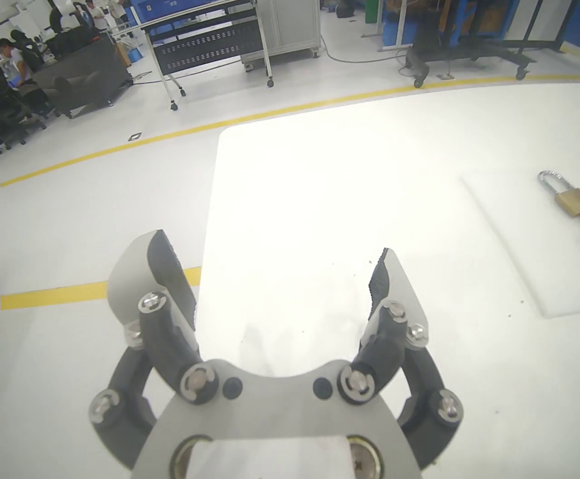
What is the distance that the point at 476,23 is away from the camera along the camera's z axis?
177.7 centimetres

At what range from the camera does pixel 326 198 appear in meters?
0.31

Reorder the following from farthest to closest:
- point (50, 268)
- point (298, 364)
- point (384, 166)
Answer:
point (50, 268)
point (384, 166)
point (298, 364)

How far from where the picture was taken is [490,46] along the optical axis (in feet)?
5.88

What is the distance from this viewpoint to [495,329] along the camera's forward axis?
0.19 metres

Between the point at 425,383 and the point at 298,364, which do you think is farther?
the point at 298,364

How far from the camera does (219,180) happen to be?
0.37m

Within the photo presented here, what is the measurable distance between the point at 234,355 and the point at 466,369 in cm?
21.6

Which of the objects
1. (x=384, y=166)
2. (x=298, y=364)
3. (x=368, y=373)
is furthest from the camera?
(x=384, y=166)

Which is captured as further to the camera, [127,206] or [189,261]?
[127,206]

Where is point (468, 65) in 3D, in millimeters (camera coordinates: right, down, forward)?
(1900, -1760, 1991)

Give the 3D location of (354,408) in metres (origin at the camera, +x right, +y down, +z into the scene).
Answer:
(0.020, 0.046, 0.056)

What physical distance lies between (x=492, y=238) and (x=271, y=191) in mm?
288

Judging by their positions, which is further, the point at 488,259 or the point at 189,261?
the point at 189,261

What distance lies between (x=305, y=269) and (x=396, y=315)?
0.18m

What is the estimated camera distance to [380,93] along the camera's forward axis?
6.252 feet

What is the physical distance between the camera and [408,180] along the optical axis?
0.31m

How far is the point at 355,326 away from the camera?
21.5 centimetres

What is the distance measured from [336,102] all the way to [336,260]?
2112 mm

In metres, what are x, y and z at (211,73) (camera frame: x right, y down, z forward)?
(-0.990, -2.323, 2.943)

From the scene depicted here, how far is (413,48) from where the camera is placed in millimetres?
1806

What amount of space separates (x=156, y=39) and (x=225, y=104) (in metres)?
0.91

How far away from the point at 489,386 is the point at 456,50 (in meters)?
2.83
